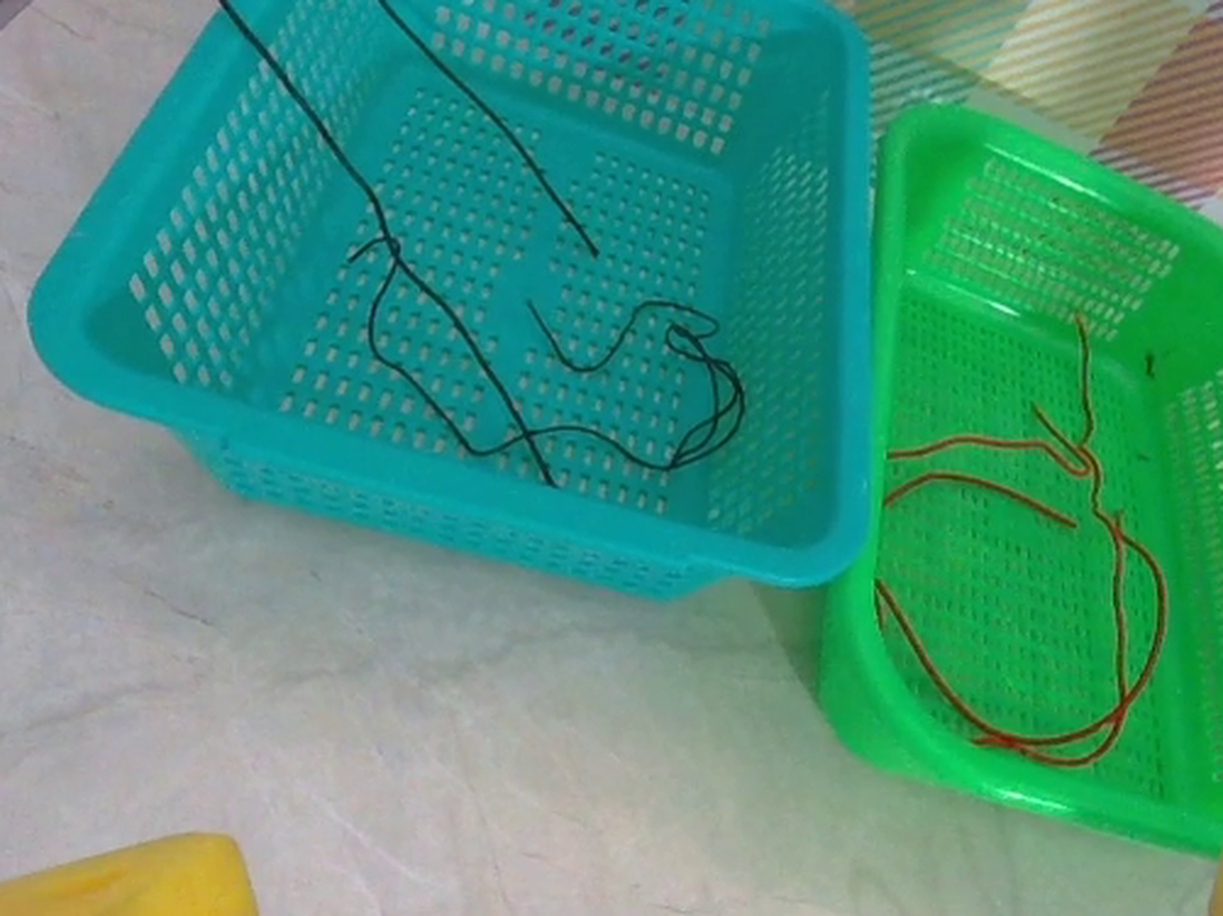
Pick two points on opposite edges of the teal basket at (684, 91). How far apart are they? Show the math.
True size ≈ 28.5 cm
Edges: (50, 263), (865, 263)
Size in the image = 865 − 50 = 815 px
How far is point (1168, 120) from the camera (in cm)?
57.3
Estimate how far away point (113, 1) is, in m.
0.467
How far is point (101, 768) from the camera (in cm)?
30.8
